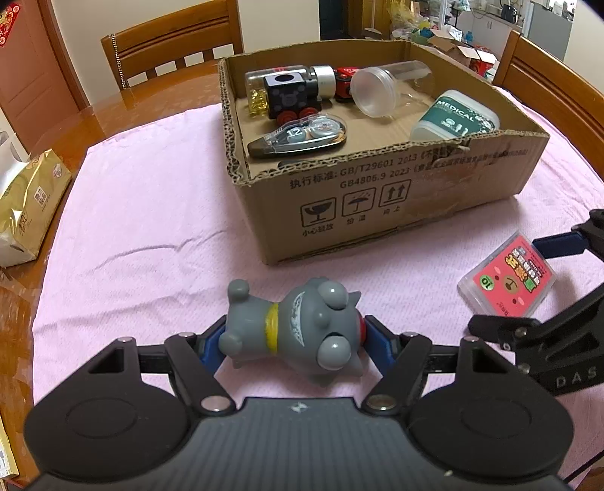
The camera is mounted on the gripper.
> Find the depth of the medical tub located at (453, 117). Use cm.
18.2cm.
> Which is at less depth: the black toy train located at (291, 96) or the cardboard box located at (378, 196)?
The cardboard box.
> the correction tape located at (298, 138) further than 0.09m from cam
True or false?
True.
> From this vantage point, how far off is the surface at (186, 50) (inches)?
22.5in.
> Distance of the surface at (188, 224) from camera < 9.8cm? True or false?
False.
